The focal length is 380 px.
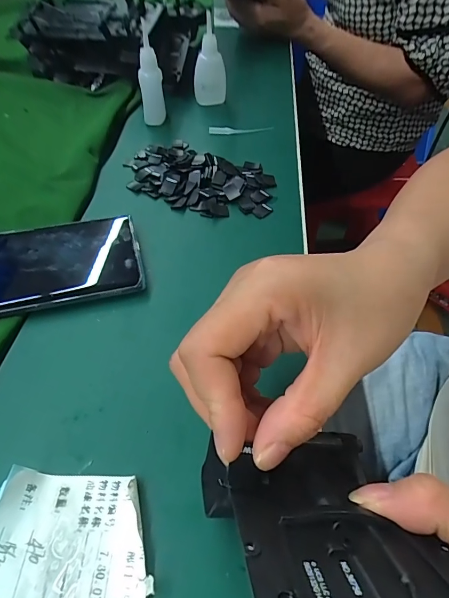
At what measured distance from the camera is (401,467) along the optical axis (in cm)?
33.8

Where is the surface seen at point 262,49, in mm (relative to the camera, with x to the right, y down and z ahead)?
(60, -395, 599)

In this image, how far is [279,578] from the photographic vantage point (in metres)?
0.102

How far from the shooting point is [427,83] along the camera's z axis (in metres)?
0.564

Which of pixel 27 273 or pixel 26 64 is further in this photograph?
pixel 26 64

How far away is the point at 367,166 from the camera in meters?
0.791

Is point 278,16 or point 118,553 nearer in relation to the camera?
point 118,553

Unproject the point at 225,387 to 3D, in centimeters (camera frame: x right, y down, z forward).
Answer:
(0.0, 2.9, 12.5)

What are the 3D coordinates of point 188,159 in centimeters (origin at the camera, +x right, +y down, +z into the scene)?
(-3.1, -12.1, 32.7)

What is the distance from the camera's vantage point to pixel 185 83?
1.419 ft

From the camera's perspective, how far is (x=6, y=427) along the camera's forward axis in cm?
19.1

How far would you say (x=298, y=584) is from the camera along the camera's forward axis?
100 millimetres

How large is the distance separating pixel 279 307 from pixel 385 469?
0.300 m

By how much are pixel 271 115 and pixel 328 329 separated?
36.5 centimetres

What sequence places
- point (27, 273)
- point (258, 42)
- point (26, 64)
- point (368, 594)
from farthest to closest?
1. point (258, 42)
2. point (26, 64)
3. point (27, 273)
4. point (368, 594)

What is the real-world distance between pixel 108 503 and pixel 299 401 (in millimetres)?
101

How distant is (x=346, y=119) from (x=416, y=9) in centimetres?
20.8

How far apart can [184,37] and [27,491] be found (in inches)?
18.41

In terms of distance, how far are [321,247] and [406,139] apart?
0.764 metres

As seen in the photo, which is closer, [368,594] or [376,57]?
[368,594]

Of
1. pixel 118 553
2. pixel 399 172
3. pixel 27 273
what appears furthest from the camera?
pixel 399 172

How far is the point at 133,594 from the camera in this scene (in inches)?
5.74

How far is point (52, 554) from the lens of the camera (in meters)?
0.154
